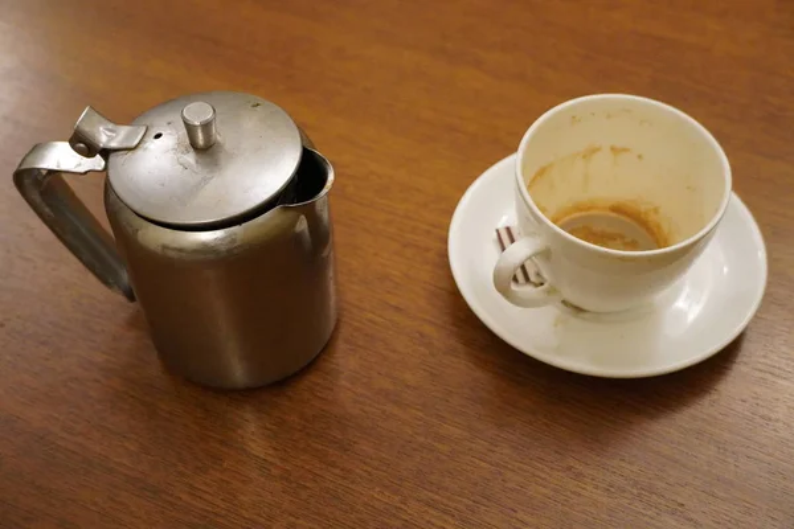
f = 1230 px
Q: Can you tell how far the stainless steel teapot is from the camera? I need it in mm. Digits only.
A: 460
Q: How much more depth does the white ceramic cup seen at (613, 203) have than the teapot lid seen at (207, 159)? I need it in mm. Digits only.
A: 109
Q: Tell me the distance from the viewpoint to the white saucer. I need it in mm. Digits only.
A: 535
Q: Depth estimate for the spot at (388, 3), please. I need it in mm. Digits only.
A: 696
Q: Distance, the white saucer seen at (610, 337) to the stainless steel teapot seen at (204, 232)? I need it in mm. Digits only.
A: 187
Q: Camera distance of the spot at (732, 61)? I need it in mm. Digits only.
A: 662
